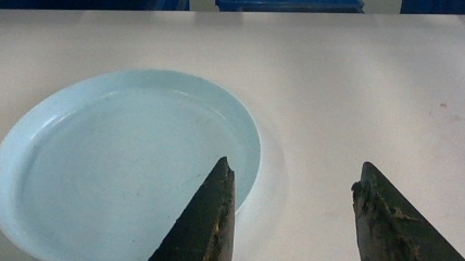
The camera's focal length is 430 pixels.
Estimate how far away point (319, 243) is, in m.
0.275
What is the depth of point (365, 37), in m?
0.508
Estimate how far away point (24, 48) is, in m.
0.454
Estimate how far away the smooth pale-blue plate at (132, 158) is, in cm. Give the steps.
Actual size ≈ 18.3 cm
Edge pixels: (7, 236), (234, 96)
Size in the image = √((234 − 7)² + (236 − 96)²) = 267 px
Depth = focal length × actual size ÷ size in the image = 430 × 18.3 ÷ 267 = 29.5 cm
